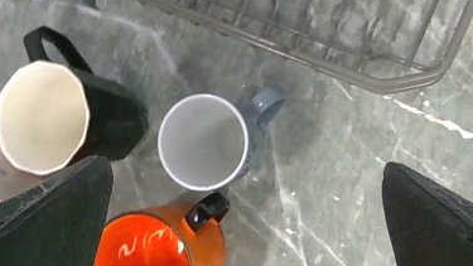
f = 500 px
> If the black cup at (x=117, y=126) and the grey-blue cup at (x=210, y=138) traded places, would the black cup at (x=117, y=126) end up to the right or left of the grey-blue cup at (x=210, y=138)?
right
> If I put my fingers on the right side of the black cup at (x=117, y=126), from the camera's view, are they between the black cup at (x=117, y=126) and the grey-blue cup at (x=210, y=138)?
yes
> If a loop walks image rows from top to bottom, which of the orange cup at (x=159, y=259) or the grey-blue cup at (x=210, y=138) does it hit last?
the orange cup
